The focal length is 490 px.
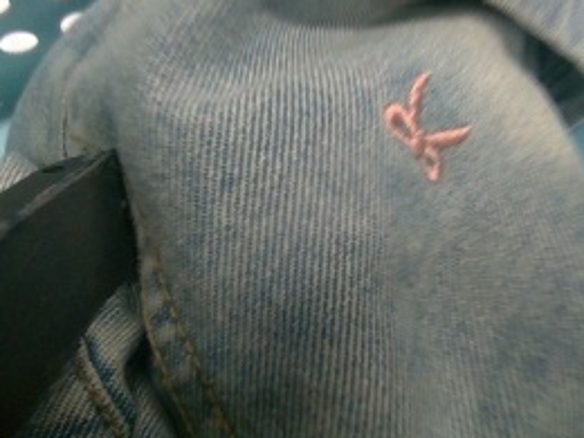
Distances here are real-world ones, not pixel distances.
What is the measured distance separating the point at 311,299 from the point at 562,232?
4.8 cm

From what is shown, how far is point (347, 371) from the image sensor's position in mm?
66

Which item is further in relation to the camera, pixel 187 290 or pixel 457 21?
pixel 457 21

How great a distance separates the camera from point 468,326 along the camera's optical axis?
7.4 cm

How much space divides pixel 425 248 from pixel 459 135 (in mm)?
23

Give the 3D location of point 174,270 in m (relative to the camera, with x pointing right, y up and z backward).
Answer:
(-0.015, -0.007, -0.064)

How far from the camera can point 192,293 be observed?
6.9 centimetres

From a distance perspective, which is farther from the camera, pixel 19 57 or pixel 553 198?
pixel 19 57

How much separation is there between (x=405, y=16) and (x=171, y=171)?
0.177ft

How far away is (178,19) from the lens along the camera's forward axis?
7.6cm

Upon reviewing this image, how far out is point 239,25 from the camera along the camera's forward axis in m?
0.078

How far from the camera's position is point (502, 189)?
0.270ft

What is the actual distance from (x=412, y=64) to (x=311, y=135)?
0.026 metres

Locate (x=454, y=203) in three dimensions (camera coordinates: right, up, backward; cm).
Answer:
(2.7, 0.3, -7.9)

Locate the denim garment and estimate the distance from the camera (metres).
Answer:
(340, 281), 0.067 metres

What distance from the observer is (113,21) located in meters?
0.077

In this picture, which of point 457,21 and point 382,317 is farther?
point 457,21

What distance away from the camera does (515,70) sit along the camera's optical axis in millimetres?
97
